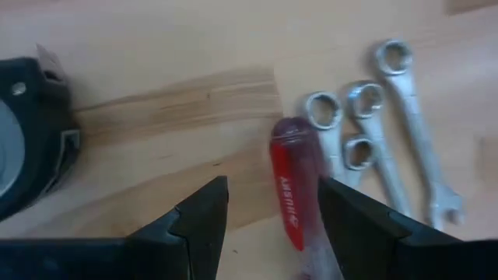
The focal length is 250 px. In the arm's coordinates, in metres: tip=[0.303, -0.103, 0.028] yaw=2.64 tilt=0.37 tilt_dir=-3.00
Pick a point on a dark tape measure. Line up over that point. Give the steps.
Dark tape measure: at (29, 159)
Going straight down, the gripper lands at: (250, 168)
Error right in the image: about -0.094 m
Error up in the image: about 0.015 m
Image right, in the arm's axes = (cos(yaw), sin(yaw)) = (cos(2.64), sin(2.64)) = (-0.877, 0.481)
Image up, in the arm's axes = (-sin(yaw), cos(yaw)) = (-0.481, -0.877)
Move = error right * image right + error up * image up = -0.094 * (-0.877, 0.481) + 0.015 * (-0.481, -0.877) = (0.075, -0.058) m
Target = tip + move = (0.303, -0.103) + (0.075, -0.058) = (0.378, -0.161) m
Distance to move = sqrt(0.075^2 + (-0.058)^2) = 0.095 m
Lined up before moving (within 0.02 m)? 0.095 >= 0.02, so no
